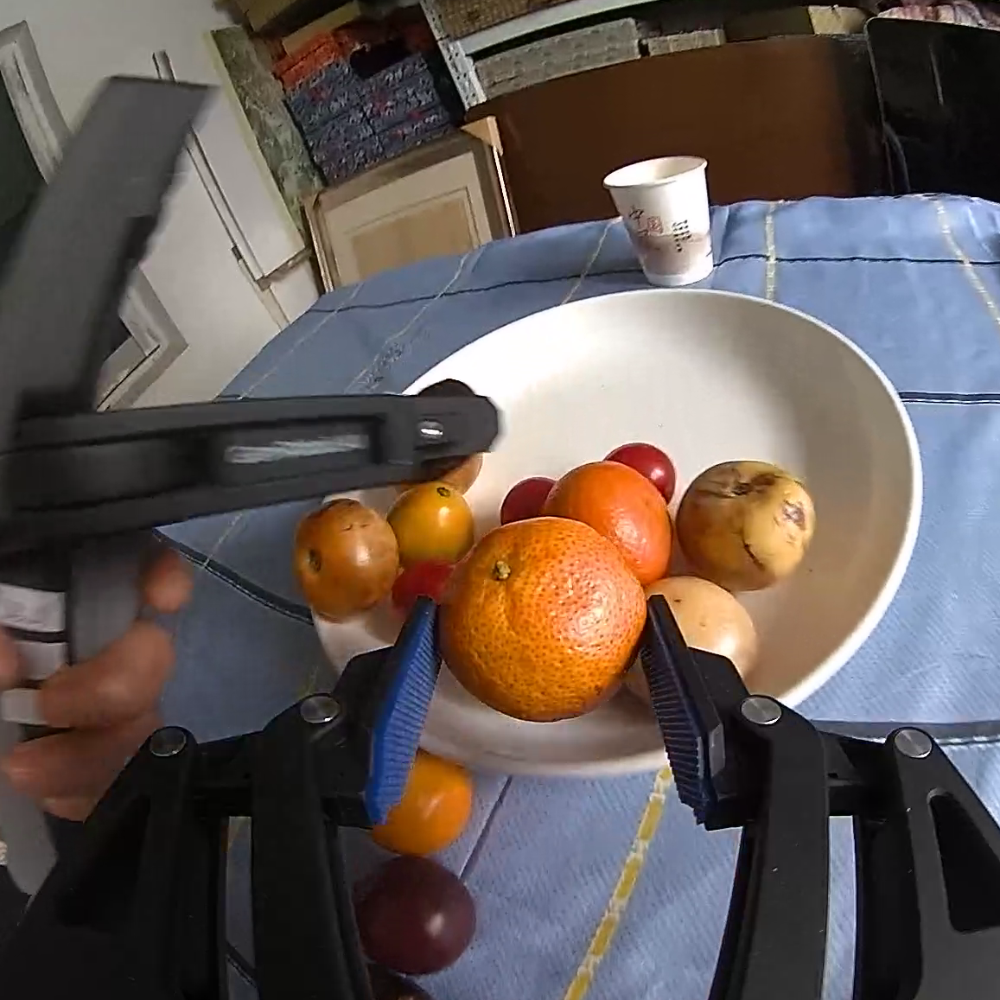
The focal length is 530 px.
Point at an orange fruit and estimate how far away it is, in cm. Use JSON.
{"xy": [541, 620], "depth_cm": 10.0}
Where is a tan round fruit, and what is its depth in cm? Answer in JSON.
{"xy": [748, 519], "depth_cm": 15.2}
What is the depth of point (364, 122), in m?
1.23
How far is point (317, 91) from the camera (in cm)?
117.9
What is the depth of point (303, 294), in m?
1.46
